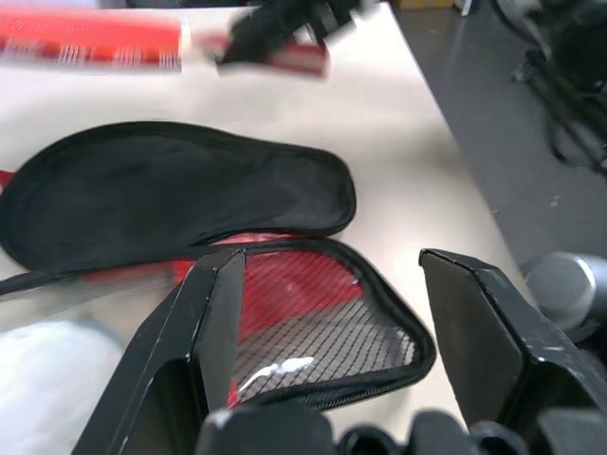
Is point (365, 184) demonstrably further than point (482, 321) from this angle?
Yes

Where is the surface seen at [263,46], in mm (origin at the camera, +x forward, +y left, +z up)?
(253, 28, 125)

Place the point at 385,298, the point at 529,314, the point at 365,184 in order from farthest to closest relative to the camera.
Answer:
the point at 365,184 → the point at 385,298 → the point at 529,314

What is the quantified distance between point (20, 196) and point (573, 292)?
466mm

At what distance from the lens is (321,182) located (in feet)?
1.001

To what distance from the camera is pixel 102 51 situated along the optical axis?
238 mm

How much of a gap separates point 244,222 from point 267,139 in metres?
0.109

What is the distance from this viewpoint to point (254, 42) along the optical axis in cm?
25.1

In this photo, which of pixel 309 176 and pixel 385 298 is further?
pixel 309 176

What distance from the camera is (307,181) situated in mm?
305

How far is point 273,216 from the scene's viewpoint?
0.902ft

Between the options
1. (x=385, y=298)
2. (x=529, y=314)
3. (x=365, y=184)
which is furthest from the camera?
(x=365, y=184)

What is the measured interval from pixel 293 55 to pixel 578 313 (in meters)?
0.320

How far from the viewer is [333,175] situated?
1.016 ft

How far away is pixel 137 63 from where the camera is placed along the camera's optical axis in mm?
246

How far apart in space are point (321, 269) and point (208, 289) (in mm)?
171

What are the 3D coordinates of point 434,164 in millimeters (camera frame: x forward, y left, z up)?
(325, -114, 57)

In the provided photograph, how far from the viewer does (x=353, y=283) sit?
0.766 feet

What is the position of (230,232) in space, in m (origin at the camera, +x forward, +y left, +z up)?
(0.262, 0.051, -0.002)

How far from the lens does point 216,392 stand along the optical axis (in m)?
0.068

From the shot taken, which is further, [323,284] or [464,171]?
[464,171]

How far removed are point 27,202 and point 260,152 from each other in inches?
7.25
